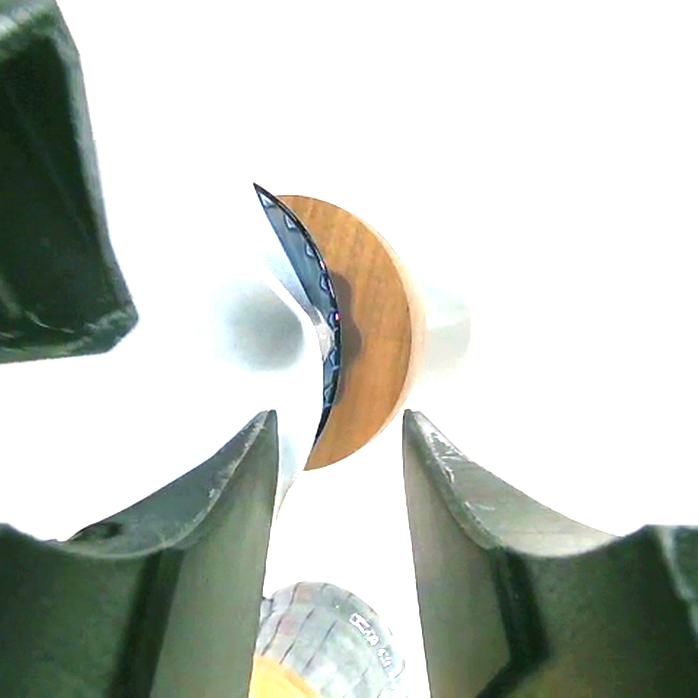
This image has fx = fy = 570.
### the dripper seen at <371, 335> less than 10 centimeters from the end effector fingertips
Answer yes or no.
yes

